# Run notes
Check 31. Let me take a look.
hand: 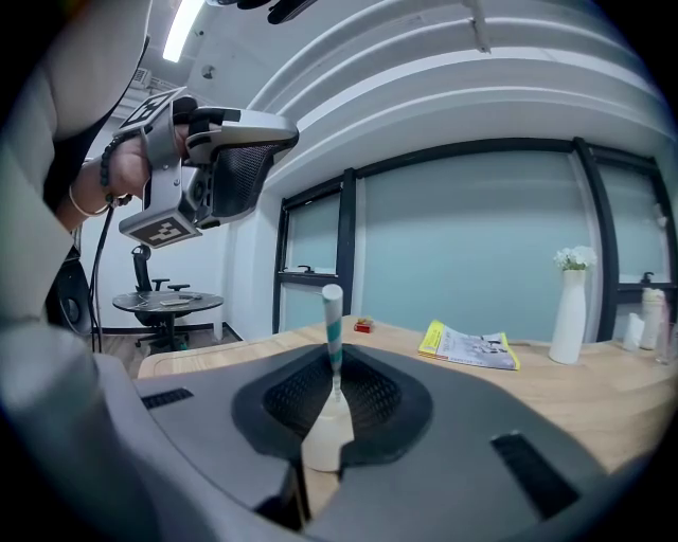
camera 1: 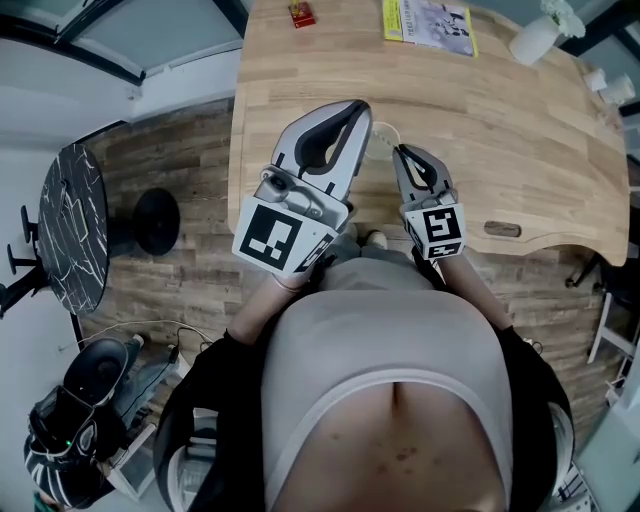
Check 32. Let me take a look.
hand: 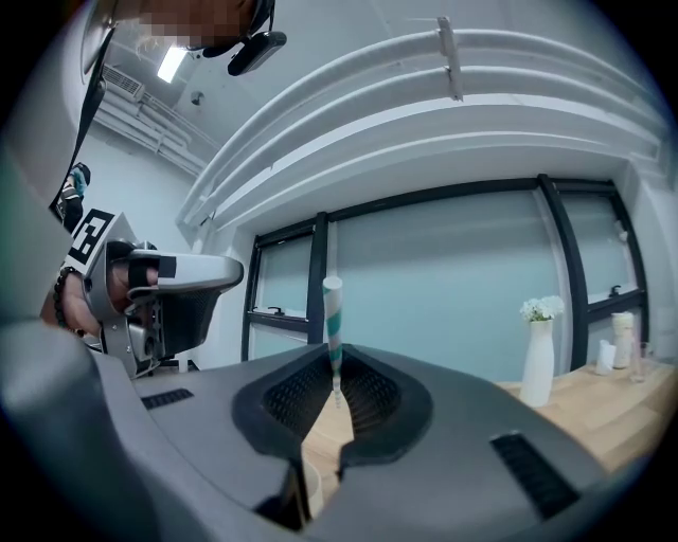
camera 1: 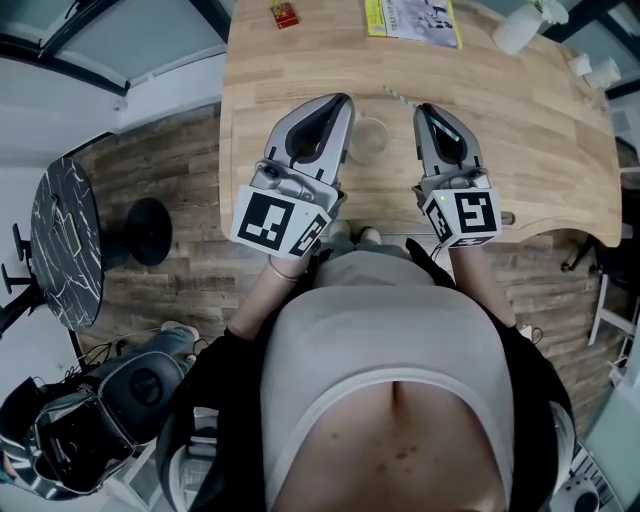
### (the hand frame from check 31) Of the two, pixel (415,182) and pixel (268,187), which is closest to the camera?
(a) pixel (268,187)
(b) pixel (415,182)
b

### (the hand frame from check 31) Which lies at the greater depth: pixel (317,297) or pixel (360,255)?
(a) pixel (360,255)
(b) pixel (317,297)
b

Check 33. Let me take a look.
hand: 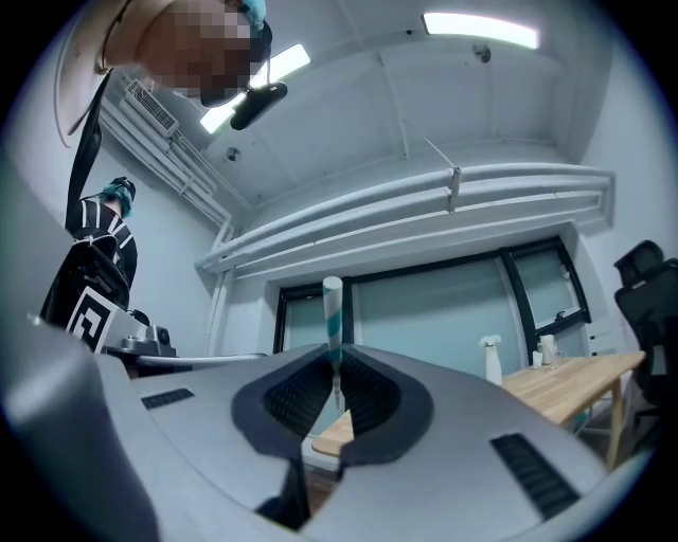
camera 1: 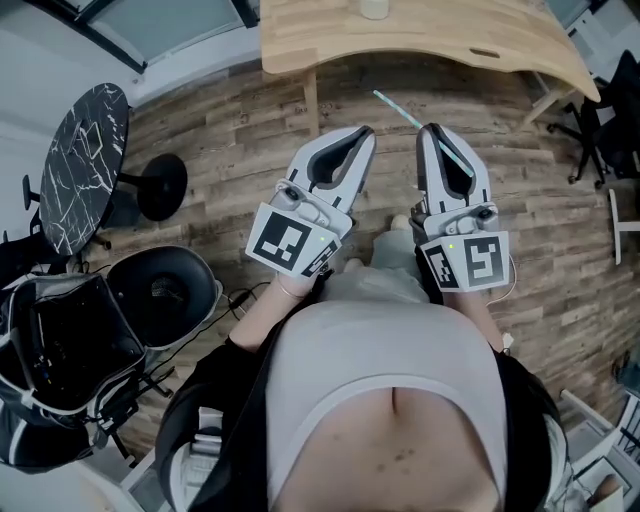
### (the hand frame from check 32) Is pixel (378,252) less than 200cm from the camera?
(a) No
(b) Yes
b

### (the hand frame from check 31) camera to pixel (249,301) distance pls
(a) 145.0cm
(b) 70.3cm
a

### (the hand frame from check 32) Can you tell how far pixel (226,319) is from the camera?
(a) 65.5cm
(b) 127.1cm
b

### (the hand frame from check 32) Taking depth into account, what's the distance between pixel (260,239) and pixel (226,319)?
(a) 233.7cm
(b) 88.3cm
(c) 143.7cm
b

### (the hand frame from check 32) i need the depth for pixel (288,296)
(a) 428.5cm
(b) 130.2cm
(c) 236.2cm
b

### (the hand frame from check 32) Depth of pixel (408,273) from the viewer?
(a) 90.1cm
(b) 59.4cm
a

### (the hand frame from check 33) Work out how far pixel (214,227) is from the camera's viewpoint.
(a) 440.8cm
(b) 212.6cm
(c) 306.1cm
b

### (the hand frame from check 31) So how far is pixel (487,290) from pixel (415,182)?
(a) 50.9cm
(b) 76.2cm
b

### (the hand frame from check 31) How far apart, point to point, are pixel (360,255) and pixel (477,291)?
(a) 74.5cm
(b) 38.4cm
a

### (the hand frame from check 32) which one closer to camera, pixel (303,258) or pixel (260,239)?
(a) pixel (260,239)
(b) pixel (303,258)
b

